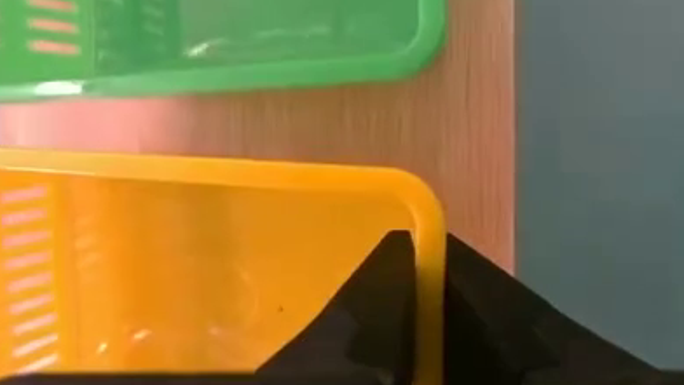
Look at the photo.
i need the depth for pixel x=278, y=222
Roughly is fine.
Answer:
Estimated at 18cm.
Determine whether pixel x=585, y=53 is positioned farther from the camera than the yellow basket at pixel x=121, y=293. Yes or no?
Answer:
Yes.
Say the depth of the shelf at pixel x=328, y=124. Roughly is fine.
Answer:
About 17cm from the camera.
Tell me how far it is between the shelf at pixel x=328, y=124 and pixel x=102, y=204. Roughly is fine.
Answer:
They're about 9cm apart.
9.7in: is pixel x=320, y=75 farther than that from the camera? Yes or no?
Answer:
No.
